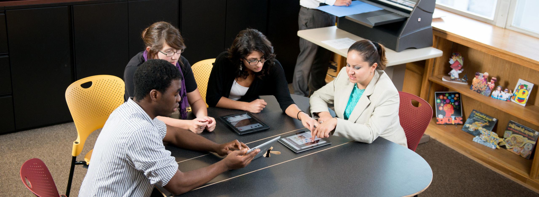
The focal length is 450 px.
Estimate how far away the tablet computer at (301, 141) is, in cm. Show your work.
Edges: (278, 140), (331, 142)
True size: about 26.6 cm
Apparent size = sqrt((331 - 278)^2 + (142 - 140)^2) = 53 px
Distance from the camera = focal length * true size / apparent size = 450 * 26.6 / 53 = 225.8 cm
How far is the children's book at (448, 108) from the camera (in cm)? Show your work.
Edges: (448, 91), (448, 124)
True size: about 30.2 cm
Apparent size = 124 - 91 = 33 px
Distance from the camera = focal length * true size / apparent size = 450 * 30.2 / 33 = 411.8 cm
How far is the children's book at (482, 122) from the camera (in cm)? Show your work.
Edges: (466, 119), (492, 130)
True size: about 24.2 cm
Apparent size = sqrt((492 - 466)^2 + (130 - 119)^2) = 28 px
Distance from the camera = focal length * true size / apparent size = 450 * 24.2 / 28 = 388.9 cm
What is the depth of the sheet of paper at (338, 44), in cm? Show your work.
Edges: (326, 44), (355, 40)
True size: about 24.9 cm
Apparent size = sqrt((355 - 326)^2 + (44 - 40)^2) = 29 px
Distance from the camera = focal length * true size / apparent size = 450 * 24.9 / 29 = 386.4 cm
